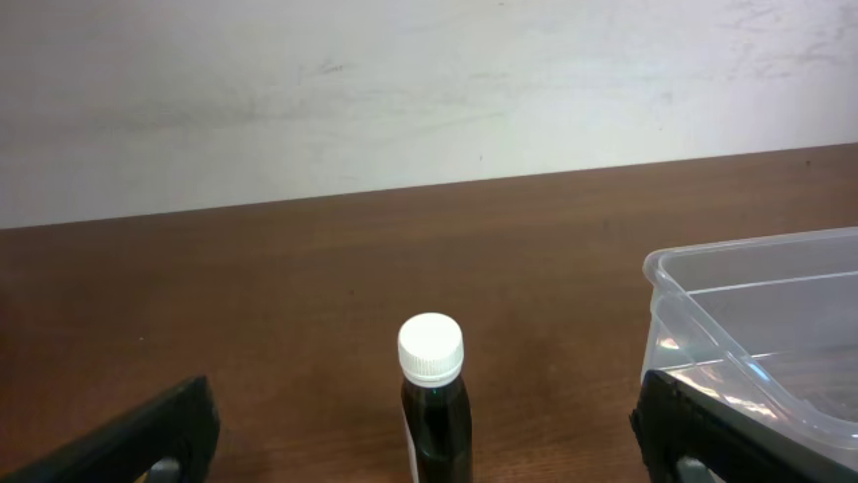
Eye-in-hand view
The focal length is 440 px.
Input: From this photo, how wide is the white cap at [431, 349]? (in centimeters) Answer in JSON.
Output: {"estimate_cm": 2.9}
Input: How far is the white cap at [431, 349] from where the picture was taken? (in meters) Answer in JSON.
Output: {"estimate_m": 0.192}
